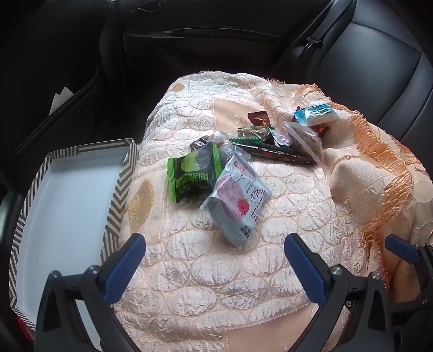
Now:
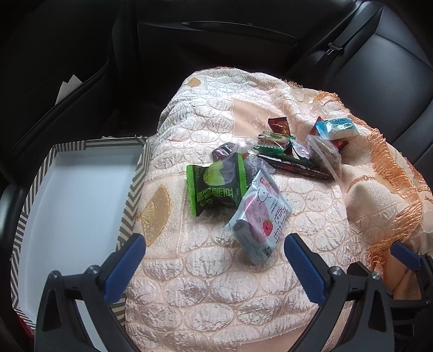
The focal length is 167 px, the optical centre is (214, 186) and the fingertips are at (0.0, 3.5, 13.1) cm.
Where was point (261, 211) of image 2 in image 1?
[235, 191]
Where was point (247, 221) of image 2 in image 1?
[219, 198]
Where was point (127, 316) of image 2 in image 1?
[116, 305]
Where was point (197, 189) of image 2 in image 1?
[176, 177]
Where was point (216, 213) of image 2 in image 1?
[195, 199]
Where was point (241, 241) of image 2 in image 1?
[217, 221]
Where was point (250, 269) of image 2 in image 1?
[231, 250]
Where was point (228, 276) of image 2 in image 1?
[208, 257]
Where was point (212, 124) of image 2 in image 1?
[194, 123]
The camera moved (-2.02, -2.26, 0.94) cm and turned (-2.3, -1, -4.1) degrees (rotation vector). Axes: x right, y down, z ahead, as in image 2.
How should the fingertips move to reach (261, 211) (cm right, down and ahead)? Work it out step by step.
In image 1: (235, 191)
Lens distortion: small
Corrected for the turn = (235, 191) rotated by (2.3, 1, 4.1) degrees = (238, 186)
Shift in y = 186 - 211 = -25 px
Pixels from centre = 186 - 186 = 0 px
Depth = (focal length × move down - pixels from centre × move ahead) / shift = (167 × (-2.26) - 0 × 0.94) / (-25) = (-377.42 - 0) / (-25) = -377.42 / (-25) = 15.1 cm
Right of the camera ≈ 4.5 cm
Down from the camera ≈ 2.4 cm
Offset = (right, down, depth) - fingertips = (4.5, 2.4, 15.1) - (0.0, 3.5, 13.1) = (4.5, -1.1, 2.0) cm
Between the fingers? no
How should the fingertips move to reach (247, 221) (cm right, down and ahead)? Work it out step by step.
In image 1: (219, 198)
Lens distortion: small
Corrected for the turn = (219, 198) rotated by (2.3, 1, 4.1) degrees = (221, 192)
Shift in y = 192 - 221 = -29 px
Pixels from centre = 192 - 186 = 6 px
Depth = (focal length × move down - pixels from centre × move ahead) / shift = (167 × (-2.26) - 6 × 0.94) / (-29) = (-377.42 - 5.64) / (-29) = -383.06 / (-29) = 13.2 cm
Right of the camera ≈ 2.8 cm
Down from the camera ≈ 2.8 cm
Offset = (right, down, depth) - fingertips = (2.8, 2.8, 13.2) - (0.0, 3.5, 13.1) = (2.8, -0.7, 0.1) cm
Between the fingers? maybe
